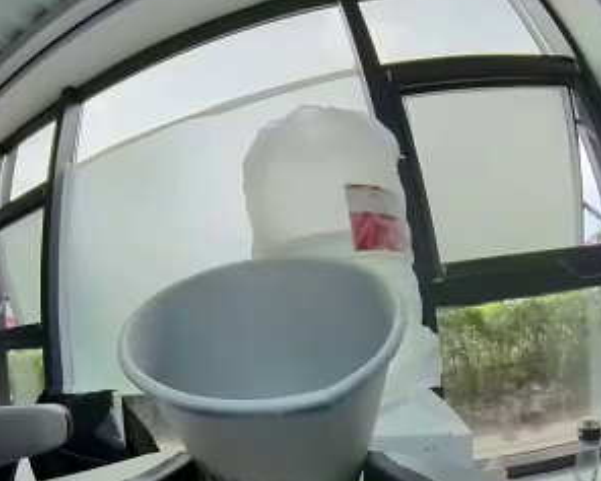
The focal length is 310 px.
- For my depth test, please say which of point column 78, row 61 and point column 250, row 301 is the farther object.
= point column 78, row 61
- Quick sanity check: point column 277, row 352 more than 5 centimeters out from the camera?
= yes
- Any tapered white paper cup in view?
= yes
